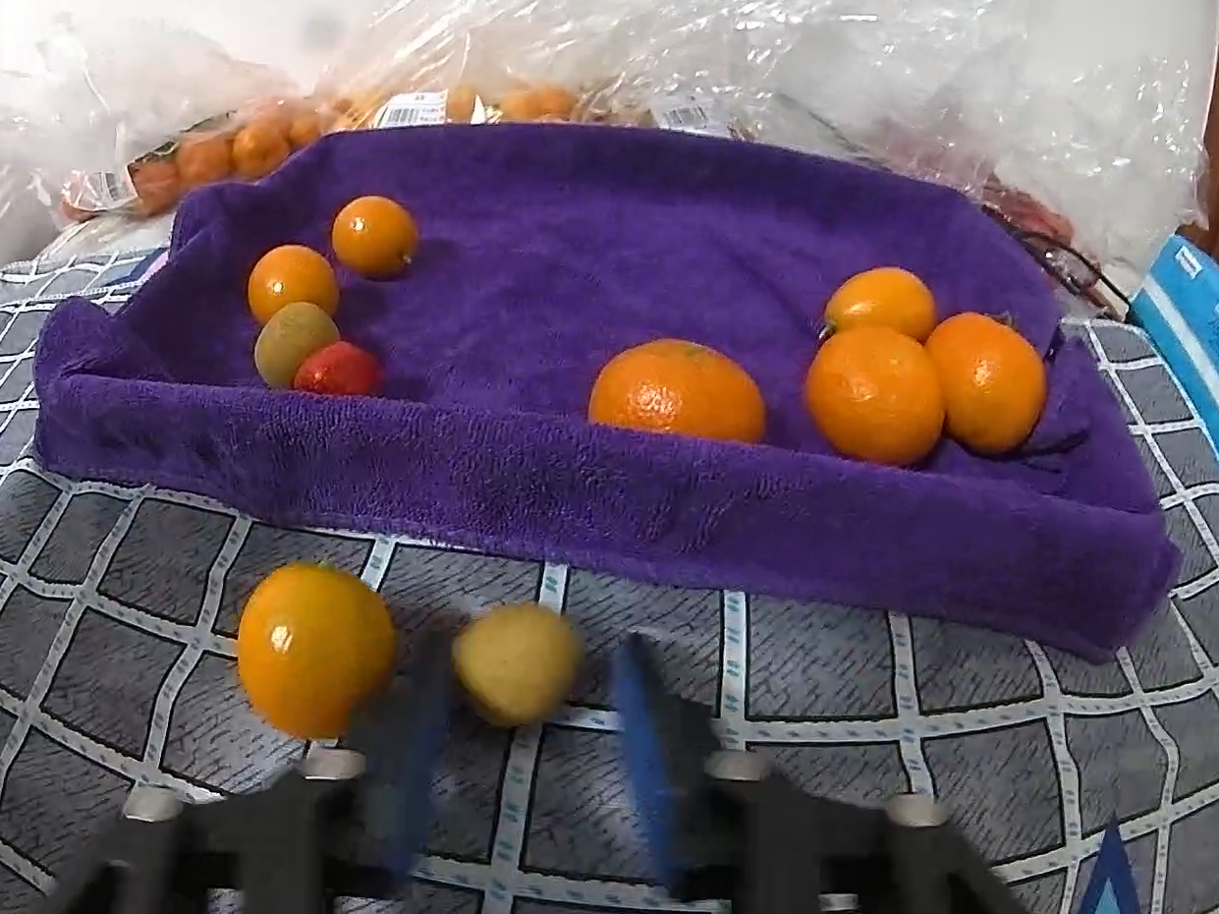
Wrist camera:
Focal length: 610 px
Q: Switching sharp focus from the small yellow fruit at pixel (519,662) to the green-brown fruit at pixel (293,338), should the focus distance move farther or nearer?
A. farther
B. nearer
A: A
Q: A box must be placed so both the green-brown fruit at pixel (293,338) and the small yellow fruit at pixel (519,662) are to its left in the image. Which one should it sit just beside, the small yellow fruit at pixel (519,662) or the green-brown fruit at pixel (293,338)?
A. the green-brown fruit
B. the small yellow fruit
A: B
Q: Looking at a see-through print of this image from the printed side, is the green-brown fruit at pixel (293,338) to the right or left of the small yellow fruit at pixel (519,662)?
A. left
B. right
A: A
Q: In standard image coordinates, where y grows downward, which of the small yellow fruit at pixel (519,662) or the green-brown fruit at pixel (293,338) has the larger y value?
A. the small yellow fruit
B. the green-brown fruit
A: A
